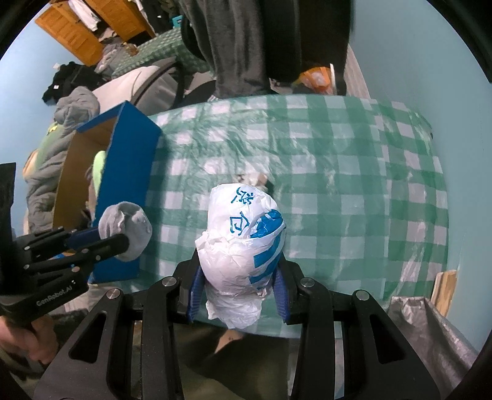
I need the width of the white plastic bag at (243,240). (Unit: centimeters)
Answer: I'd say 4.3 centimeters.
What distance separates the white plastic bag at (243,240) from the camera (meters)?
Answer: Somewhere near 0.083 meters.
